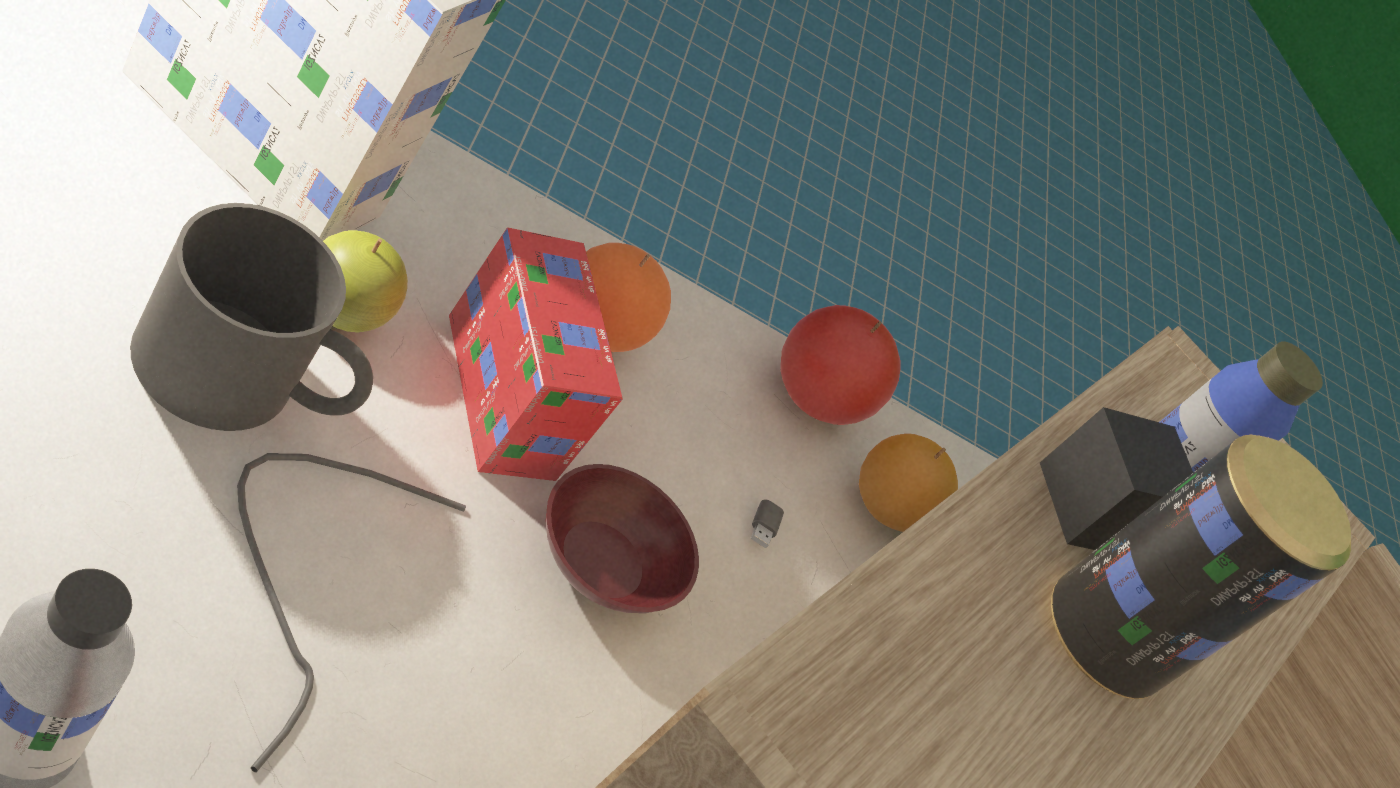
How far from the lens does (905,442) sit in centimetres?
110.6

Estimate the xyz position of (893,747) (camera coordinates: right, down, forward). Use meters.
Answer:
(0.076, 0.139, 0.644)

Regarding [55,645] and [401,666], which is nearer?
[55,645]

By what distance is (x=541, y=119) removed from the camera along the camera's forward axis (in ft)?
7.393

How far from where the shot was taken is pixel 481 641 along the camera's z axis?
897 mm

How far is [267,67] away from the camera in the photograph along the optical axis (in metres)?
0.952

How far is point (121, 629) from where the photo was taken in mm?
661

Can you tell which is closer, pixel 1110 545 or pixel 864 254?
pixel 1110 545

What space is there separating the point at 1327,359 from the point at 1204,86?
2.546 feet

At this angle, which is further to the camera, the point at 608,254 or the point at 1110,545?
the point at 608,254

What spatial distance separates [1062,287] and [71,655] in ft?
7.373

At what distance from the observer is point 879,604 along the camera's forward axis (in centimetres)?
68.9

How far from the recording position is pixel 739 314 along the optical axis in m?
1.190

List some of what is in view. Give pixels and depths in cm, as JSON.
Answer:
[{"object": "box", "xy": [533, 356], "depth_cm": 92.7}, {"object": "block", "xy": [1112, 474], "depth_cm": 76.6}]

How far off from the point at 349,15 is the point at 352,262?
0.139 metres

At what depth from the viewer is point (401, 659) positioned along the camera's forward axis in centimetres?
86.3

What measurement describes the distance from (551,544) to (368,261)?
19.6 cm

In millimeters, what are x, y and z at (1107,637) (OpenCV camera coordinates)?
(178, 106, 713)
